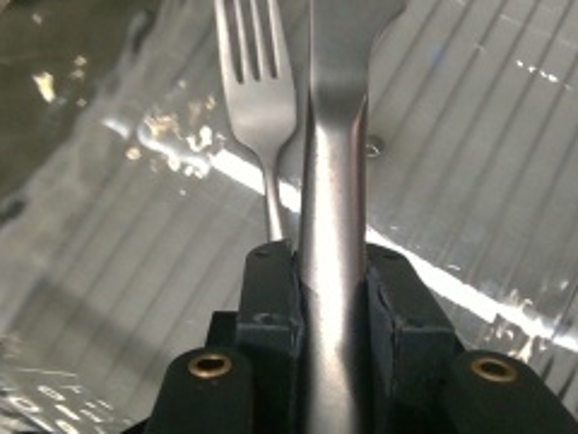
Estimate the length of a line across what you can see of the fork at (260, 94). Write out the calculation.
Physical span: about 2.3 cm
Edges: (228, 100), (294, 89)
Span in pixels = sqrt((294 - 228)^2 + (100 - 89)^2) = 67 px
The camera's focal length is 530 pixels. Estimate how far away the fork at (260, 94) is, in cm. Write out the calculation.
Distance from the camera = focal length * physical span / span in pixels = 530 * 2.3 / 67 = 18.2 cm
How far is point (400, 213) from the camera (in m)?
0.165
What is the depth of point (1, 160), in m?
0.182
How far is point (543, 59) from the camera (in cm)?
17.4
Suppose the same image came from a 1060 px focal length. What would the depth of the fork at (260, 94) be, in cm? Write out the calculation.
Distance from the camera = focal length * physical span / span in pixels = 1060 * 2.3 / 67 = 36.4 cm
